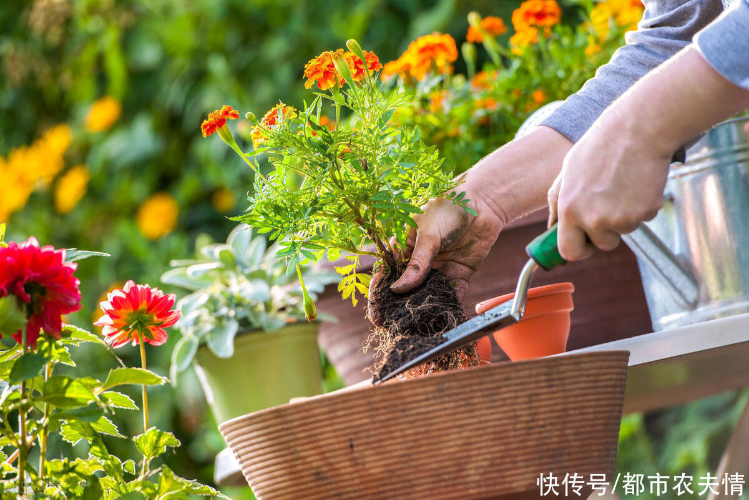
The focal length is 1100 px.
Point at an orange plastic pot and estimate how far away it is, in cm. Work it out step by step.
Pixel: (536, 323)
Endpoints: (499, 346), (573, 290)
Size in the image = sqrt((573 - 499)**2 + (346 - 290)**2) = 93 px
True size ~ 9.1 cm
Distance from the camera = focal length * true size / size in the image = 1100 * 9.1 / 93 = 107.6 cm
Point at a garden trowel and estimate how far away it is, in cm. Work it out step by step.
Pixel: (500, 312)
Endpoints: (374, 382), (557, 249)
Size in the image = sqrt((557 - 374)**2 + (382 - 249)**2) = 226 px
True size ~ 18.6 cm
Distance from the camera = focal length * true size / size in the image = 1100 * 18.6 / 226 = 90.5 cm
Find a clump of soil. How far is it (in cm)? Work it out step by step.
Pixel: (416, 326)
Endpoints: (376, 325), (463, 322)
Size in the image = sqrt((463 - 376)**2 + (325 - 322)**2) = 87 px
True size ~ 8.1 cm
Distance from the camera = focal length * true size / size in the image = 1100 * 8.1 / 87 = 102.4 cm
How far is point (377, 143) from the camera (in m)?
0.995
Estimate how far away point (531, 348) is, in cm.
108.6
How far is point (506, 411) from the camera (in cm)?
82.3
